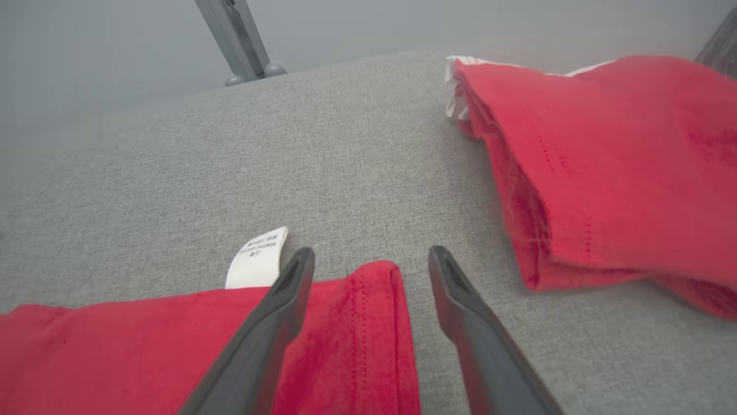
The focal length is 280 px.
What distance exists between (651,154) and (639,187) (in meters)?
0.025

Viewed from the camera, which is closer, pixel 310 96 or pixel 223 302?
pixel 223 302

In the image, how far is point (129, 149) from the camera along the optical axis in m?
0.218

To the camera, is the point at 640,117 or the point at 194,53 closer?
the point at 640,117

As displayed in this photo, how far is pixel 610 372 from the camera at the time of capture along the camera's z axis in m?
0.105

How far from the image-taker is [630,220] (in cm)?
8.9

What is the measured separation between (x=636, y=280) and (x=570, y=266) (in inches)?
2.23

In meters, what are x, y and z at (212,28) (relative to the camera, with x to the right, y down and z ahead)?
(-0.251, -0.290, 0.454)

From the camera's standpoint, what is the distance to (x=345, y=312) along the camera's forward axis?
115 millimetres

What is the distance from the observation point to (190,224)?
0.528ft

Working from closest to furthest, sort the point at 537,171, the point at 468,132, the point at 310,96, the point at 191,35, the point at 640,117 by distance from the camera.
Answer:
the point at 537,171
the point at 640,117
the point at 468,132
the point at 310,96
the point at 191,35

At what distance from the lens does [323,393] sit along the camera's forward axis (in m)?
0.102

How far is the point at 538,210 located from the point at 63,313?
0.214 meters

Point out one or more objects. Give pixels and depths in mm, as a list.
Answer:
- folded red cloth (604,161): 104 mm
- label (257,254): 136 mm

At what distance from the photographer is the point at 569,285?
10.3cm

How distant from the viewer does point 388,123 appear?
0.196 meters

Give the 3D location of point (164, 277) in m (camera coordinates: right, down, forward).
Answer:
(-0.102, 0.036, 0.142)

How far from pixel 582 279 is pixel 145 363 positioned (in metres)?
0.172
